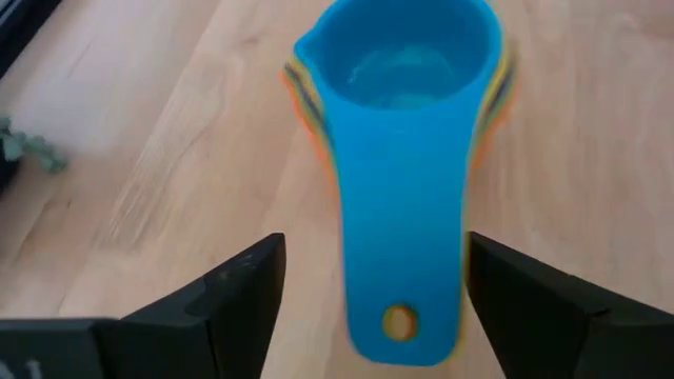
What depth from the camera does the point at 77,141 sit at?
0.707 feet

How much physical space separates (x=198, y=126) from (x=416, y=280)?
0.166 metres

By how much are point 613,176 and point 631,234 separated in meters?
0.027

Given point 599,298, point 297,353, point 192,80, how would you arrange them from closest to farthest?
point 599,298, point 297,353, point 192,80

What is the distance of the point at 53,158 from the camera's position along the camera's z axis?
0.201 metres

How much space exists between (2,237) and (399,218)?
23.2 centimetres

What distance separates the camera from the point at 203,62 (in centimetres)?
22.6

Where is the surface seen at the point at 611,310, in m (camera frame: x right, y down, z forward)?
(0.048, 0.021, 0.059)

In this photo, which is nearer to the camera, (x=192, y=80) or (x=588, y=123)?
(x=588, y=123)

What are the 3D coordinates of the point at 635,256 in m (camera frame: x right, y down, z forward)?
(0.118, 0.025, 0.134)

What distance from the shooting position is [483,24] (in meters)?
0.114

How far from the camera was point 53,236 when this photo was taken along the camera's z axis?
18.8 centimetres

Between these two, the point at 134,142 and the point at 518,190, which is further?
the point at 134,142

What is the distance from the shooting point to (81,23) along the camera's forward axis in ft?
0.888

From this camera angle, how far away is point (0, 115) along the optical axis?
0.783 ft

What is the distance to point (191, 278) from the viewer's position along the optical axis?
6.41 inches

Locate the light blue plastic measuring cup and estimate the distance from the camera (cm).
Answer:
[405,125], 9.9 cm

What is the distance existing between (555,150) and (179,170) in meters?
0.195
